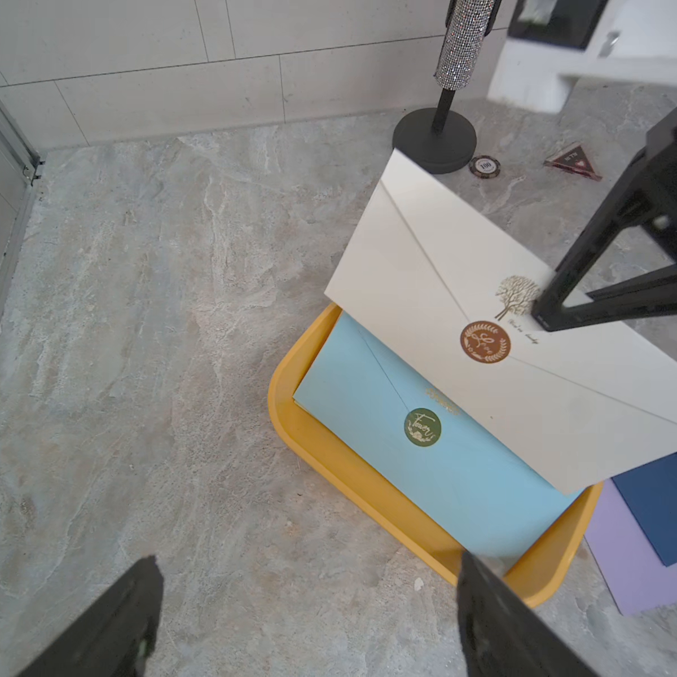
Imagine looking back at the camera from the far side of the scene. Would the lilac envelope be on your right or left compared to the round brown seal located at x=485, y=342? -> left
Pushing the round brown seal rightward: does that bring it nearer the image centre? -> no
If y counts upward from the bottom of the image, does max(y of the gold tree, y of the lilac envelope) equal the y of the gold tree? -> yes
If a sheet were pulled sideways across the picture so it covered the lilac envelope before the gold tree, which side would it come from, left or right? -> right
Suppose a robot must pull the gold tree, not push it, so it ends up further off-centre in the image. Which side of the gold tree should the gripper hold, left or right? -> right
